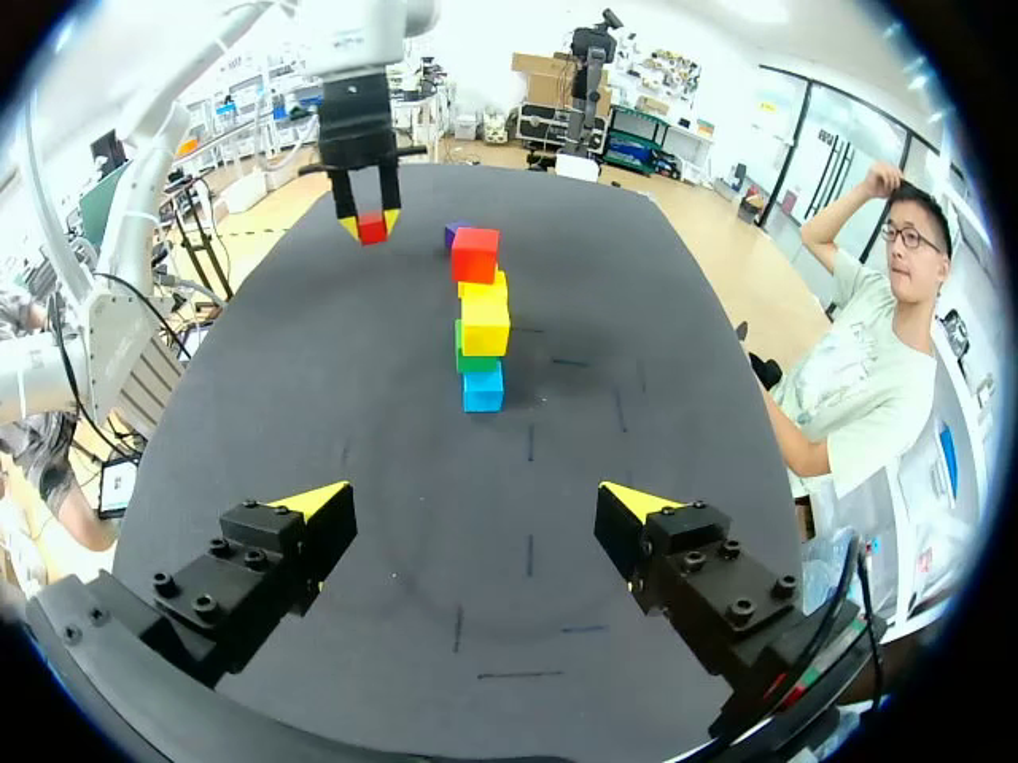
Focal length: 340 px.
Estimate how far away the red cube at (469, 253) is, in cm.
22.9
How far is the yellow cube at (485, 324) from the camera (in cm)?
22.5
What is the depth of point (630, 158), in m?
2.851
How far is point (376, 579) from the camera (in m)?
0.186
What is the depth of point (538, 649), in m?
0.162
